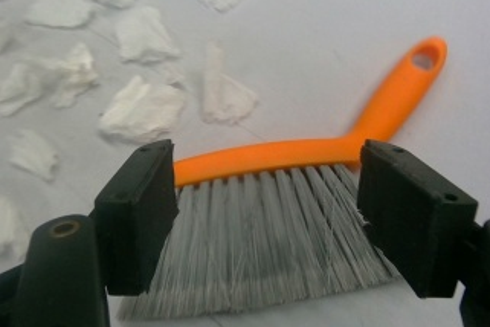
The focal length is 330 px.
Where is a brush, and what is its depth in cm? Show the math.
Position in the image: (267, 246)
Endpoints: (264, 144), (337, 292)
Apparent size = √((337 - 264)² + (292 - 144)²) = 165 px
Physical size ≈ 8.1 cm
Depth = focal length × physical size / apparent size = 330 × 8.1 / 165 = 16.2 cm
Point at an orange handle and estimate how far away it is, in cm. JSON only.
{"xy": [405, 86], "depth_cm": 19.9}
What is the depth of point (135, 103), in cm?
20.8
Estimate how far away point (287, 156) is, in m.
0.177
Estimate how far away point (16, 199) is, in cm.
18.8
